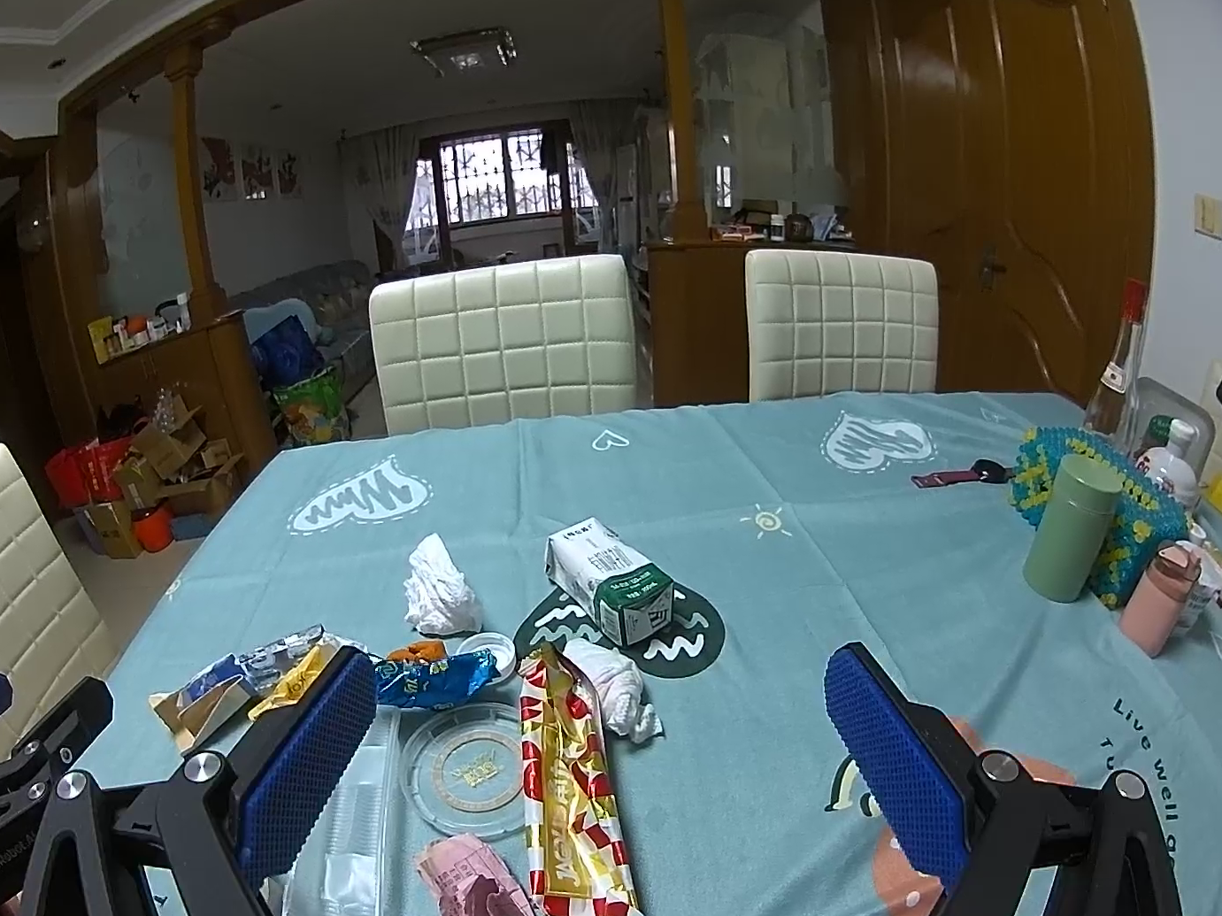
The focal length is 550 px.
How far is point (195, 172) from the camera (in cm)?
150.5
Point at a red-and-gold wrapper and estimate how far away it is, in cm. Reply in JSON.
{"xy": [583, 889], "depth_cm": 21.0}
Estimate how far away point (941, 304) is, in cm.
152.9
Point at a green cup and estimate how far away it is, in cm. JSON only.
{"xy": [1065, 549], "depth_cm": 32.1}
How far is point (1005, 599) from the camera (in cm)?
35.4
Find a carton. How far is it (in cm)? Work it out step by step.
Position in the image: (608, 577)
Endpoints: (582, 607), (637, 552)
Apparent size = √((637 - 582)² + (607 - 552)²) = 78 px
Real size ≈ 5.5 cm
Depth = focal length · real size / apparent size = 550 · 5.5 / 78 = 38.8 cm
